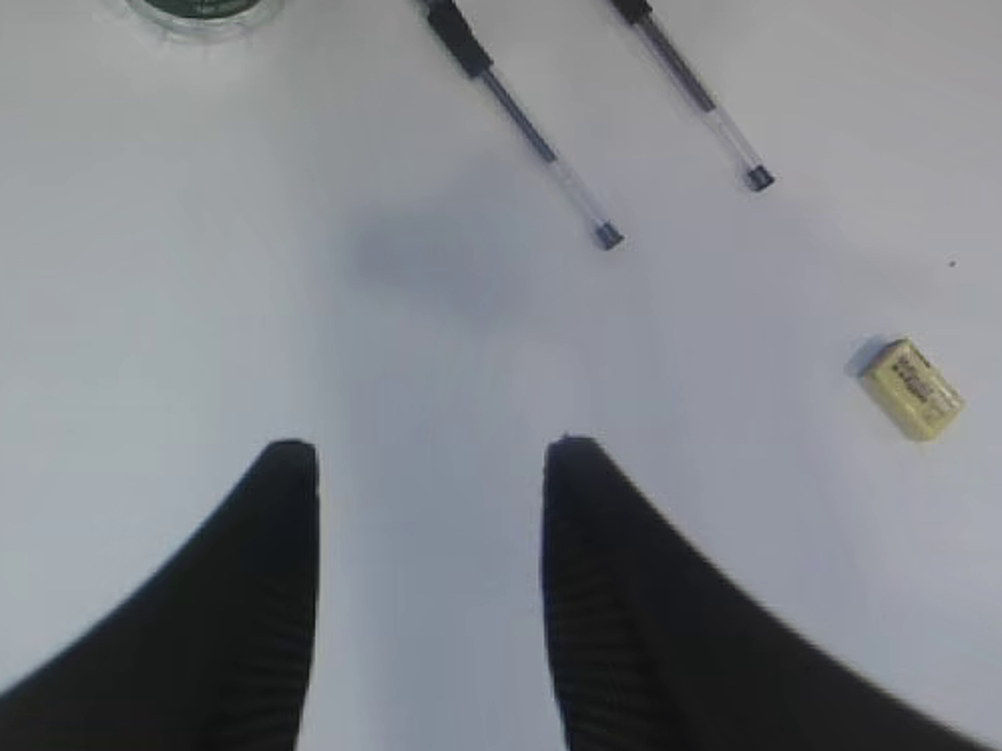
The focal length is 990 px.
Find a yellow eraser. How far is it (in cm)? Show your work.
Pixel: (916, 388)
Edge pixels: (880, 356), (945, 427)
Size in the image = sqrt((945 - 880)^2 + (427 - 356)^2) = 96 px
Physical size: about 3.4 cm
Depth = focal length * physical size / size in the image = 990 * 3.4 / 96 = 35.1 cm
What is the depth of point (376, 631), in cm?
32.2
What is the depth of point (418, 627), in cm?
32.4
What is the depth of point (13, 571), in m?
0.308
